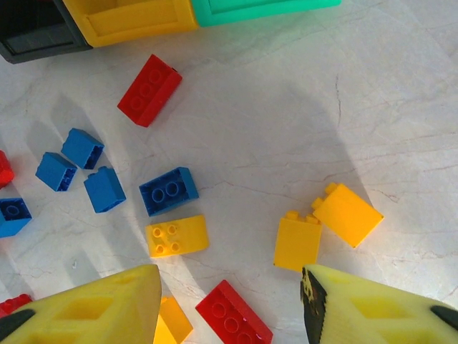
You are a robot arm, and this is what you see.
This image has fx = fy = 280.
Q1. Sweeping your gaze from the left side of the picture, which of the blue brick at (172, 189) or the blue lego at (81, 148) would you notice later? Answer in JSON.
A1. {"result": "the blue brick"}

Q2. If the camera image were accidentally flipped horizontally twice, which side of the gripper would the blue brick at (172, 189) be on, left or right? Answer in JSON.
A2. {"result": "left"}

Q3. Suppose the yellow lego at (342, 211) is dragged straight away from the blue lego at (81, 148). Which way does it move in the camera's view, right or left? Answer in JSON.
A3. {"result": "right"}

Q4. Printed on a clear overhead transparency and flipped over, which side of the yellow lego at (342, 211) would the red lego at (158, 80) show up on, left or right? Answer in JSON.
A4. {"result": "right"}

